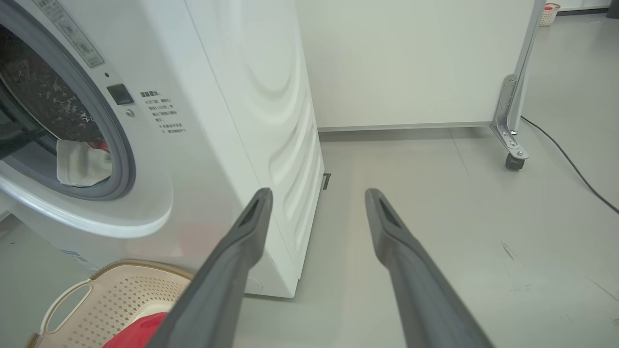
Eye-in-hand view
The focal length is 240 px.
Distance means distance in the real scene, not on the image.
Pixel (321, 261) lies at a distance from pixel (440, 60) of about 72 centimeters.
In this image, the depth of pixel (110, 55) is roughly 21 centimeters.
When pixel (274, 33) and pixel (321, 261) are compared by camera distance, the farther is pixel (321, 261).
Measured in 3D, the distance from pixel (110, 55) to pixel (274, 33) is 30 centimeters.
In camera coordinates, pixel (498, 116) has a depth of 80 centimeters.
